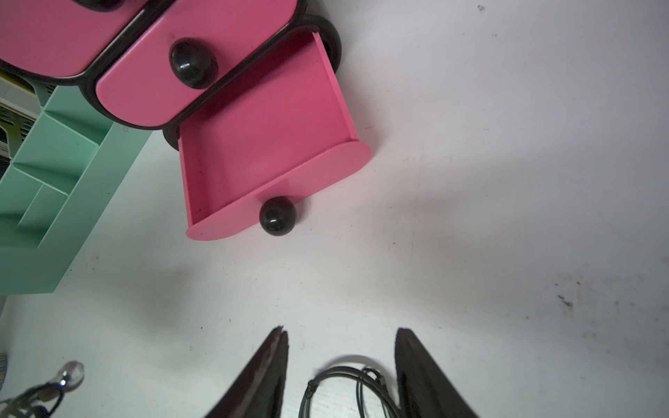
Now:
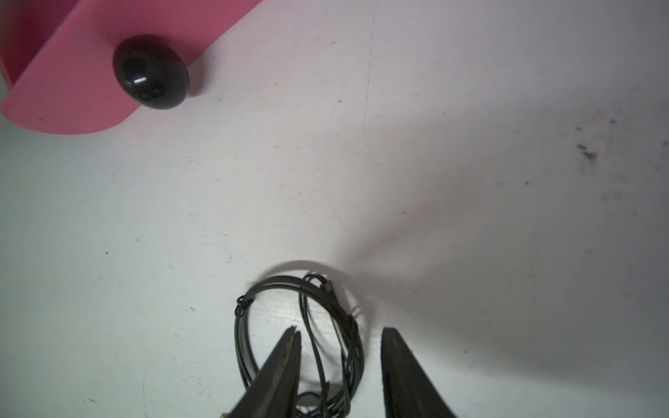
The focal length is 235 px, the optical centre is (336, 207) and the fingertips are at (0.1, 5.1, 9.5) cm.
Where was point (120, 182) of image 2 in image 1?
[227, 274]
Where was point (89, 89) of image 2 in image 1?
[235, 220]
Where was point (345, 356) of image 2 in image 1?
out of view
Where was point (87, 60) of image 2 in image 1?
[244, 208]
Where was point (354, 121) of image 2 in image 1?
[403, 256]
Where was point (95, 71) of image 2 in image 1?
[245, 214]
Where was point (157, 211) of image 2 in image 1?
[250, 300]
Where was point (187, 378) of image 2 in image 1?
out of view
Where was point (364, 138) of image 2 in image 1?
[410, 269]
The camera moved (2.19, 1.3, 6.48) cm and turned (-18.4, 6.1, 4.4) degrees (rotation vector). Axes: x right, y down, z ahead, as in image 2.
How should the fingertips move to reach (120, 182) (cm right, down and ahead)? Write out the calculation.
In image 1: (227, 274)
Lens distortion: small
Corrected for the turn = (227, 274) rotated by (18.4, -6.1, -4.4) degrees = (203, 207)
Disparity in x = 203 − 120 = 83 px
Pixels from centre = 203 − 336 = -133 px
Depth = (focal length × move right − pixels from centre × move ahead) ÷ disparity = (235 × 2.19 − (-133) × 6.48) ÷ 83 = (514.65 − (-861.84)) ÷ 83 = 1376.49 ÷ 83 = 16.6 cm
Right of the camera ≈ -15.3 cm
Down from the camera ≈ -1.6 cm
Offset = (right, down, depth) − fingertips = (-15.3, -1.6, 16.6) − (0.1, 5.1, 9.5) = (-15.4, -6.7, 7.1) cm
Between the fingers? no
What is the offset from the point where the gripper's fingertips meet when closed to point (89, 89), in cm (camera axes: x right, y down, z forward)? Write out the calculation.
In image 1: (235, 220)
Lens distortion: small
Corrected for the turn = (235, 220) rotated by (18.4, -6.1, -4.4) degrees = (198, 151)
Disparity in x = 198 − 89 = 109 px
Pixels from centre = 198 − 336 = -138 px
Depth = (focal length × move right − pixels from centre × move ahead) ÷ disparity = (235 × 2.19 − (-138) × 6.48) ÷ 109 = (514.65 − (-894.24)) ÷ 109 = 1408.89 ÷ 109 = 12.9 cm
Right of the camera ≈ -13.6 cm
Down from the camera ≈ -6.0 cm
Offset = (right, down, depth) − fingertips = (-13.6, -6.0, 12.9) − (0.1, 5.1, 9.5) = (-13.7, -11.1, 3.4) cm
Between the fingers? no
